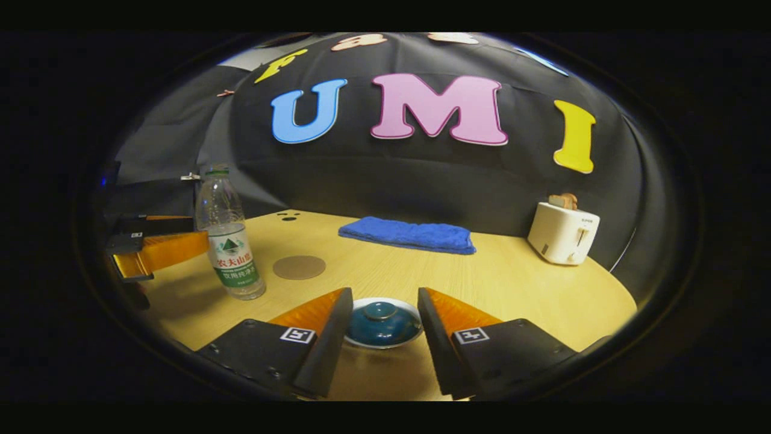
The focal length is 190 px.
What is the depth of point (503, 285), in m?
0.29
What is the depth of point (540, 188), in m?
0.46
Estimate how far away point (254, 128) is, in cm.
61.8
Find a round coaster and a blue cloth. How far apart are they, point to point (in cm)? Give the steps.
Round coaster: at (296, 267), depth: about 32.6 cm
Blue cloth: at (435, 237), depth: about 49.2 cm
Gap across the image: about 30.3 cm
Depth gap = 49.2 - 32.6 = 16.6 cm
Straight-line distance = sqrt(gap across the image^2 + depth gap^2) = sqrt(30.3^2 + 16.6^2) = 34.5 cm
